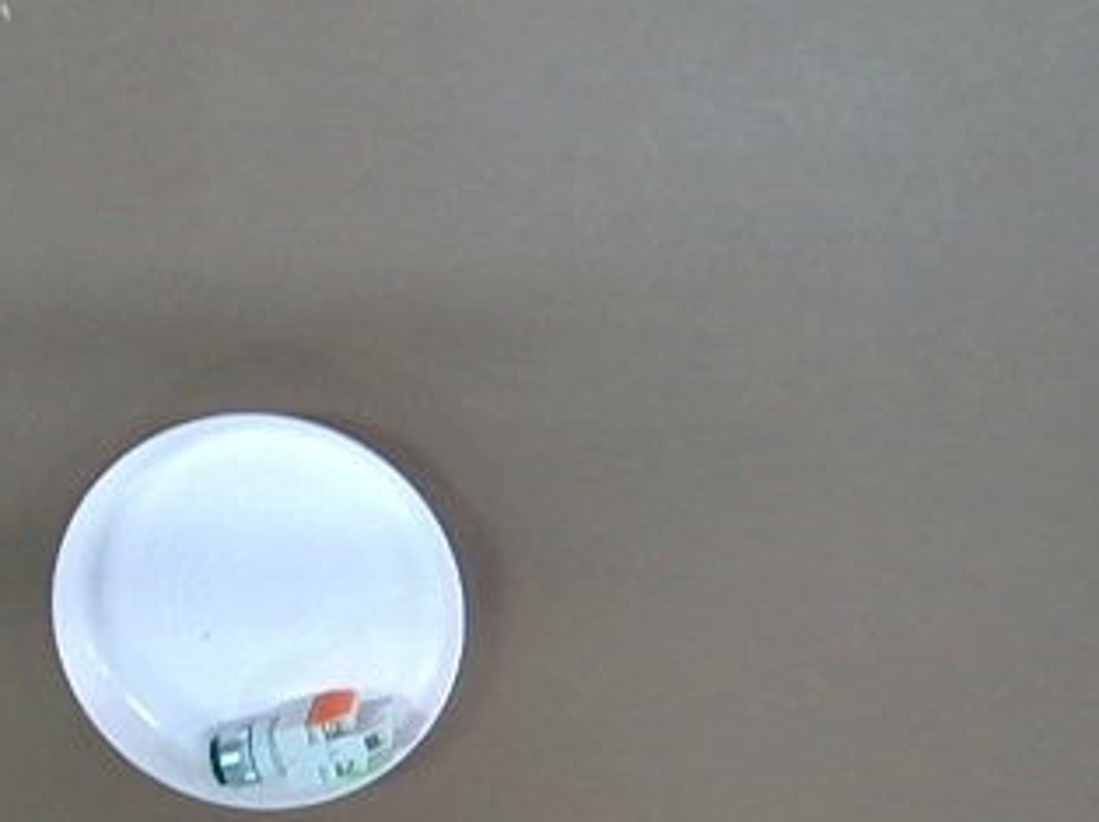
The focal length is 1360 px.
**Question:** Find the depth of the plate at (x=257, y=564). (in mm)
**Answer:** The camera is 613 mm from the plate at (x=257, y=564).

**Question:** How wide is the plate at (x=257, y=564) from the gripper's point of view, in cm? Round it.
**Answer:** About 18 cm, judging by the image.

